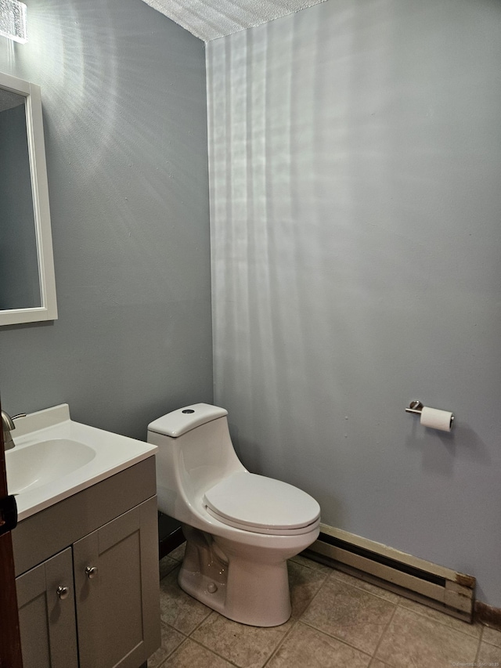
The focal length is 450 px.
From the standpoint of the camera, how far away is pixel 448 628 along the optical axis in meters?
1.71

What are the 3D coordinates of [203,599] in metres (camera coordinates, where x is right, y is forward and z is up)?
(-0.19, 1.85, -1.08)

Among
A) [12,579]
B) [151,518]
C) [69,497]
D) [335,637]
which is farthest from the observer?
[335,637]

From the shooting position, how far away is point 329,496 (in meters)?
2.06

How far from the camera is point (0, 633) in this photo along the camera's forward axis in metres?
0.66

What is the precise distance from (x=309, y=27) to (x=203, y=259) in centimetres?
107

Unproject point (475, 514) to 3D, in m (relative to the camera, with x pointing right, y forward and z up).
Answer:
(0.85, 1.71, -0.68)

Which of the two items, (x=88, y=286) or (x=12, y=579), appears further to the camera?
(x=88, y=286)

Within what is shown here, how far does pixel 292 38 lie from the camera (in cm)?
189

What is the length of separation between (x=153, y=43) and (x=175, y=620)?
2306 millimetres

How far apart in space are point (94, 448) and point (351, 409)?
1064 mm

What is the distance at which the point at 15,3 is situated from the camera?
1343 mm

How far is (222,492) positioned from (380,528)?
2.32 feet

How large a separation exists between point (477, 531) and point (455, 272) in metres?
0.97

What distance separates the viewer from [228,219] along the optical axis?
219cm

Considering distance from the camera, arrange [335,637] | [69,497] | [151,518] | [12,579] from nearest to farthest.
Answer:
1. [12,579]
2. [69,497]
3. [151,518]
4. [335,637]

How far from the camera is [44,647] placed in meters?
1.13

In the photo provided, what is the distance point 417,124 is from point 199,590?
2019mm

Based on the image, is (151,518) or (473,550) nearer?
(151,518)

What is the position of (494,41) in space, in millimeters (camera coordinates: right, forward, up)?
(805, 1496, 964)

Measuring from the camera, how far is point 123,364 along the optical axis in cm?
184

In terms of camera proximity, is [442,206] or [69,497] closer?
[69,497]

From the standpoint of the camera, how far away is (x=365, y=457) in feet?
6.33
